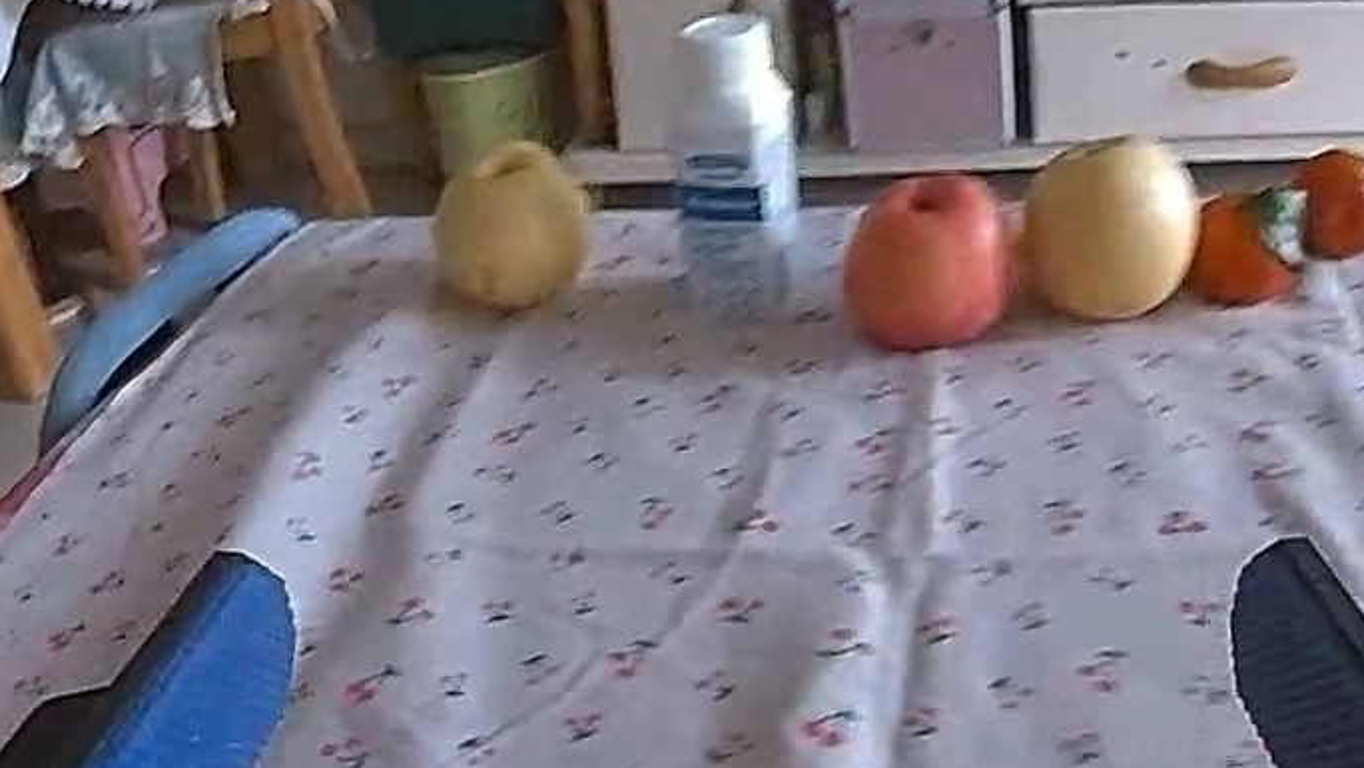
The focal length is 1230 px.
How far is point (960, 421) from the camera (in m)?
0.479
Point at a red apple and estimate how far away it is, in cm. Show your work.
Position in the image: (924, 278)
Endpoints: (926, 176), (926, 350)
Apparent size = 350 − 176 = 174 px
Actual size ≈ 7.4 cm
Depth = focal length × actual size ÷ apparent size = 1230 × 7.4 ÷ 174 = 52.3 cm
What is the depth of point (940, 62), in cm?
151.7
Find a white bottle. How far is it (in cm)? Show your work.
Position in the image: (736, 116)
Endpoints: (727, 15), (743, 317)
Apparent size = √((743 − 727)² + (317 − 15)²) = 302 px
Actual size ≈ 14.0 cm
Depth = focal length × actual size ÷ apparent size = 1230 × 14.0 ÷ 302 = 57.0 cm
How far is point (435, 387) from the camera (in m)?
0.542
